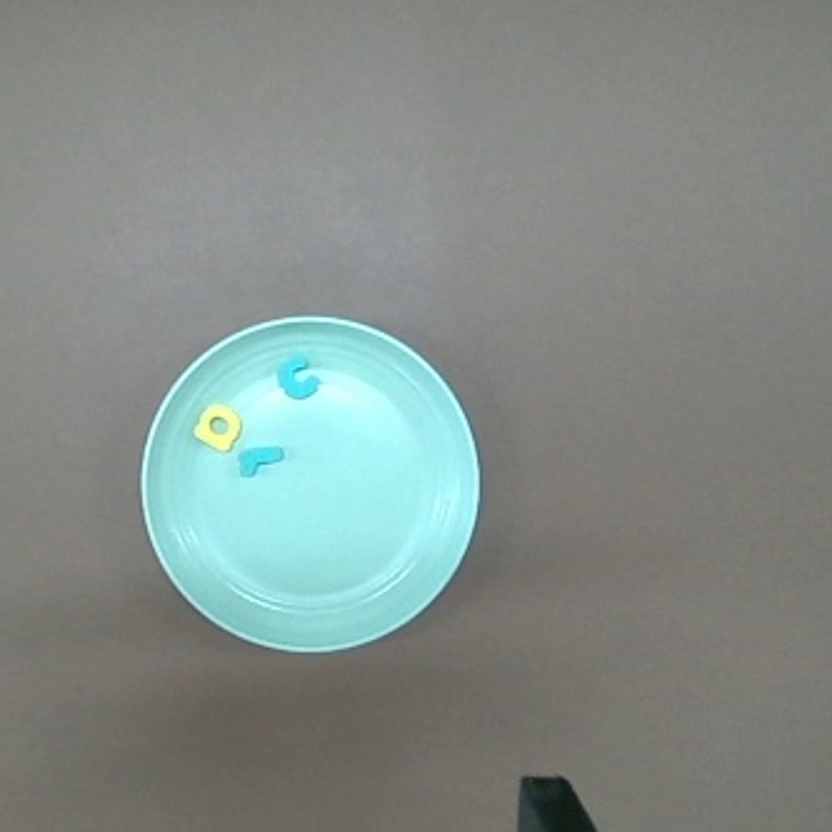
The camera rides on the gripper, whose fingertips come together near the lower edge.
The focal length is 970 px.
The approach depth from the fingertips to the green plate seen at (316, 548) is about 0.420 metres.
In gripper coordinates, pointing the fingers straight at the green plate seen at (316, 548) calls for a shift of 0.021 metres to the right and 0.044 metres down.
